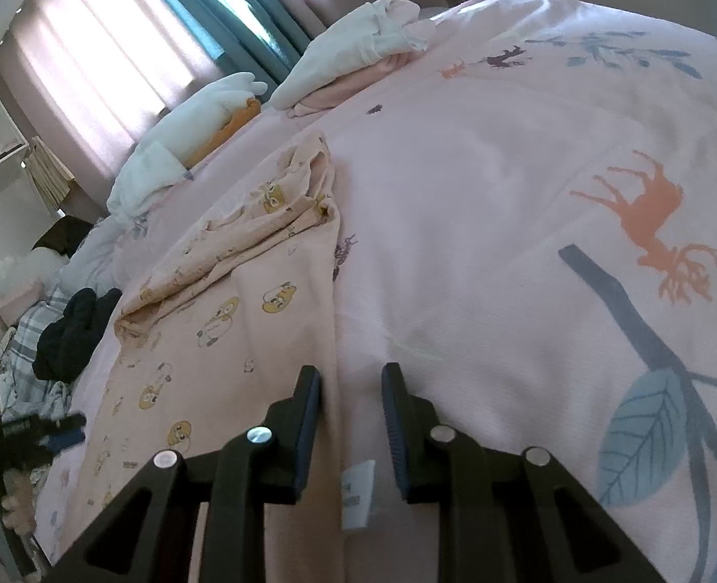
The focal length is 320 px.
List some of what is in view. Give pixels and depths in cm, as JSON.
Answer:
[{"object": "pillows", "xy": [353, 49], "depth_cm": 35.1}, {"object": "peach printed garment", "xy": [230, 321], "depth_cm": 19.1}, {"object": "white care label", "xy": [359, 495], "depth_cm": 7.8}, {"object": "pink bed cover", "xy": [506, 218], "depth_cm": 11.9}]

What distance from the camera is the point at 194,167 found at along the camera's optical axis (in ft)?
2.04

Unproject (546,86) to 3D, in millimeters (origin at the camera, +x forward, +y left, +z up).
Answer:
(175, -148, 161)

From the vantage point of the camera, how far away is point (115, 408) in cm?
22.0

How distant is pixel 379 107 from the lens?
34.7 cm

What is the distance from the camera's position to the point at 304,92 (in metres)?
0.44

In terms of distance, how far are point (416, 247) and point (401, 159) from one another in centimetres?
10.2

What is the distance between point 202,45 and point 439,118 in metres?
1.31

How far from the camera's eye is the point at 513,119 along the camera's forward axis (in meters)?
0.17

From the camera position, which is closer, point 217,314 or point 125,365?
point 217,314

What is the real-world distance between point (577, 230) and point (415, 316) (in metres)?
0.07

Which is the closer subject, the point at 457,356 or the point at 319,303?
the point at 457,356

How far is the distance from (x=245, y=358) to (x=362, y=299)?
70 mm

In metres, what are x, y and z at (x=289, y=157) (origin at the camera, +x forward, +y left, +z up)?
(0.304, 0.072, 0.140)

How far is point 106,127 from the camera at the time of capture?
1.00 meters

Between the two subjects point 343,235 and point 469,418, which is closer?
point 469,418

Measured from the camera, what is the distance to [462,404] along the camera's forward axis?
3.21 inches

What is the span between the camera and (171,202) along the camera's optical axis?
0.62m
